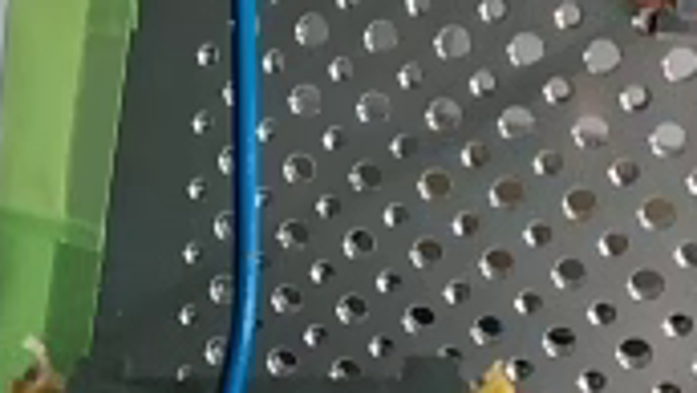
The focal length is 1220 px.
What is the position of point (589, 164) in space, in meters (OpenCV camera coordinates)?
(0.066, -0.009, 0.343)

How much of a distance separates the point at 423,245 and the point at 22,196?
0.415 ft

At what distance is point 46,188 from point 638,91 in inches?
6.98

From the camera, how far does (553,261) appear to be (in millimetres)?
349

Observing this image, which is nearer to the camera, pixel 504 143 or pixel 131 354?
pixel 504 143

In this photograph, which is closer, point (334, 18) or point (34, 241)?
point (334, 18)

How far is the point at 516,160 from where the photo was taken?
0.346m

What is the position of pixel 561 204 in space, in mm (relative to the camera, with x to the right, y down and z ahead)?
(59, 2, 346)

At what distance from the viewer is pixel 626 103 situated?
1.115ft

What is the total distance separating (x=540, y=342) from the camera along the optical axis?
1.161 ft

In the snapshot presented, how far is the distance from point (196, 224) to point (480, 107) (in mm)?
92

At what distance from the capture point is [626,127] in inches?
13.36

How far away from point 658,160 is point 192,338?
5.76 inches

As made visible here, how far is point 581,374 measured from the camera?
0.353 meters

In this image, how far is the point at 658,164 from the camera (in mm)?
339

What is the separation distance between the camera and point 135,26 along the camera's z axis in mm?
360

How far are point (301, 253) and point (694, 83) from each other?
4.65 inches

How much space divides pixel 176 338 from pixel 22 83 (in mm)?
92

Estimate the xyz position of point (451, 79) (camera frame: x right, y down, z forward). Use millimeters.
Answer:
(29, -33, 346)

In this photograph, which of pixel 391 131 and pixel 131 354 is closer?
pixel 391 131

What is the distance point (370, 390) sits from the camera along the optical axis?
0.124 meters
